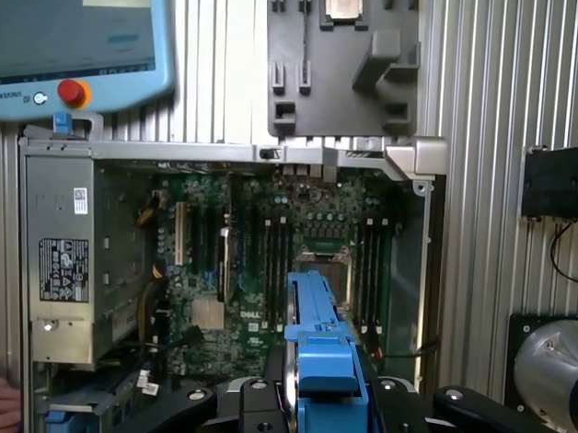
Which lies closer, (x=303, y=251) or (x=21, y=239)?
(x=21, y=239)

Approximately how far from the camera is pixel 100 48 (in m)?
0.48

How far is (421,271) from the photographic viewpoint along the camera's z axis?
1.146 feet

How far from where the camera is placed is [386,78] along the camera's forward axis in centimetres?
50.0

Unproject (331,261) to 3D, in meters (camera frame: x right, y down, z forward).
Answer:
(0.059, 0.063, 0.501)

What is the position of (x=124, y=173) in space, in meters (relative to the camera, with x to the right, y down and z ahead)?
(-0.188, -0.050, 0.414)

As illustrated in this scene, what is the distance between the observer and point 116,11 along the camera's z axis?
47.5 cm

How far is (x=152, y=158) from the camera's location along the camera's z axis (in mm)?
345

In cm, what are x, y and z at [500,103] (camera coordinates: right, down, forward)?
(29.6, -15.9, 50.5)

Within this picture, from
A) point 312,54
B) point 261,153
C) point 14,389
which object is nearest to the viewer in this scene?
point 261,153

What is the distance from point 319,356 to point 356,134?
17.45 inches

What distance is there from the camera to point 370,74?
43.4 cm

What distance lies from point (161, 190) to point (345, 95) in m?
0.28

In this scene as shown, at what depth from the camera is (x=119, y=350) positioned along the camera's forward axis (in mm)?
464

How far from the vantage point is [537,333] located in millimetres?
511

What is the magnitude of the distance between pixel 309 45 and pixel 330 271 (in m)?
0.31

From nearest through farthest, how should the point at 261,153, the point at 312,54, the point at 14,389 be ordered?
1. the point at 261,153
2. the point at 312,54
3. the point at 14,389

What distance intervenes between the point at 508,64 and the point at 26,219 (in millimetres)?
623

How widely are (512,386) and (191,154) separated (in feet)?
1.82

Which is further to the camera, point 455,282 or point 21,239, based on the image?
point 455,282

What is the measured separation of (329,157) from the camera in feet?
1.15

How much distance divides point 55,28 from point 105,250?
325mm
